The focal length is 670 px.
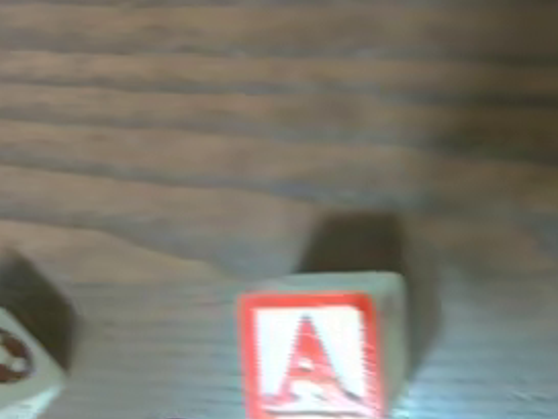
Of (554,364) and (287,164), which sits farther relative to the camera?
(287,164)

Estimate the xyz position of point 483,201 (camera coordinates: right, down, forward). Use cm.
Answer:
(4.9, -0.2, 15.4)

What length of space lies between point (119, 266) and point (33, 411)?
4.8 centimetres

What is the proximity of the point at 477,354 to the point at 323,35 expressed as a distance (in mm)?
88

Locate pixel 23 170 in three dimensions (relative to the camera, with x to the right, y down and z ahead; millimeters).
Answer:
(-71, -11, 201)

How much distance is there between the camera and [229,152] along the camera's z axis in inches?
6.99

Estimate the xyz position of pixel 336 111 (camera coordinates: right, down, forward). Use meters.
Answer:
(0.015, -0.025, 0.167)

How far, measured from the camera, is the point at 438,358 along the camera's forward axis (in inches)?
6.29

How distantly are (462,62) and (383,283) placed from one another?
0.06 m

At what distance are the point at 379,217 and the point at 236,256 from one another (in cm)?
4.0

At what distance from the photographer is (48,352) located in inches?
7.90

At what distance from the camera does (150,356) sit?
189 millimetres

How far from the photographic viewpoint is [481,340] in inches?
6.13

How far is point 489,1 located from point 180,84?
0.08m

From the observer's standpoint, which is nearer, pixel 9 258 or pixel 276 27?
pixel 276 27

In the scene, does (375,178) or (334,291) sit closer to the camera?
(334,291)

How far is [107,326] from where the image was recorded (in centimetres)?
19.3

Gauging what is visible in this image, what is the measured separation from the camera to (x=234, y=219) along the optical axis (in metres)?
0.18

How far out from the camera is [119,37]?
0.616ft

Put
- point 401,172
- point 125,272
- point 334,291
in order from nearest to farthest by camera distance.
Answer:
point 334,291 → point 401,172 → point 125,272

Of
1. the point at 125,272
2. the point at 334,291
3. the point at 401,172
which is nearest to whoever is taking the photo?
the point at 334,291

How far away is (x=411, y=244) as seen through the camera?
16.1 centimetres

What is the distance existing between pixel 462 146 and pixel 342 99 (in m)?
0.03
